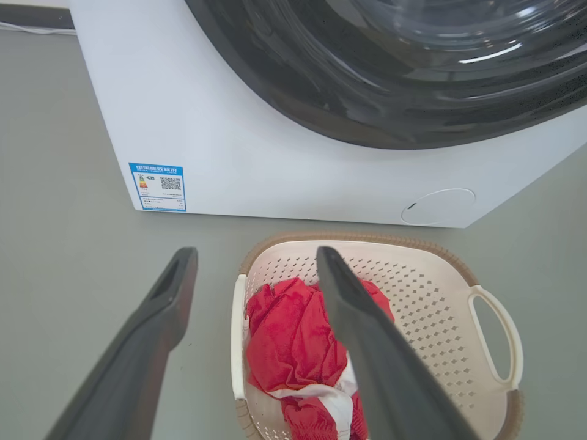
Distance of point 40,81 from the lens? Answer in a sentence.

From the lens, point 40,81 is about 65.6 cm away.

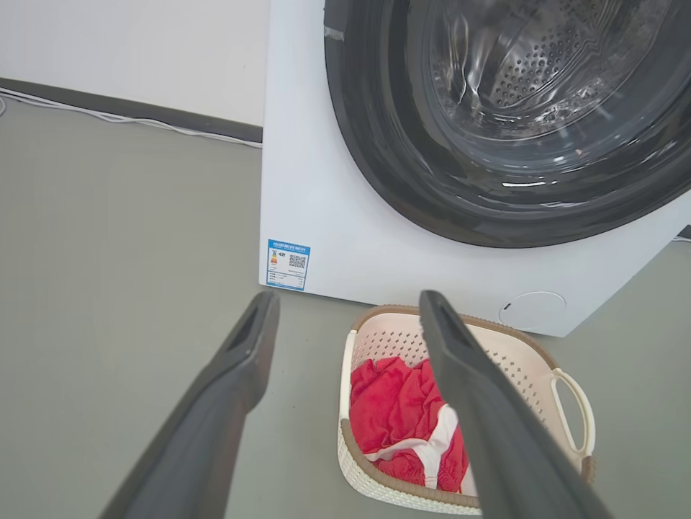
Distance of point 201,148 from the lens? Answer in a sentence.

From the lens, point 201,148 is about 110.6 cm away.

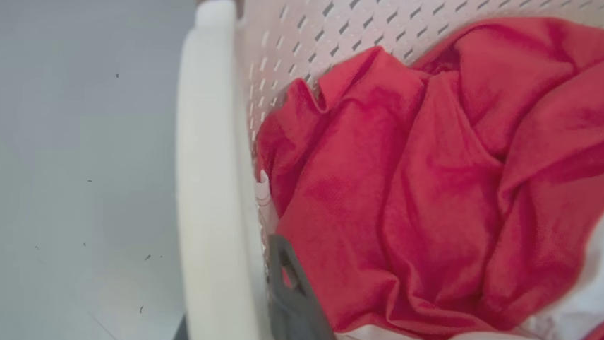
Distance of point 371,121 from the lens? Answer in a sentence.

From the lens, point 371,121 is about 17.2 cm away.

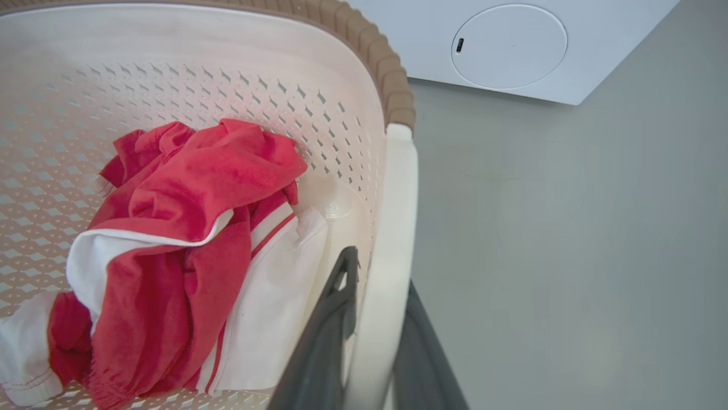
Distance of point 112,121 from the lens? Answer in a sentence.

From the lens, point 112,121 is about 20.2 cm away.

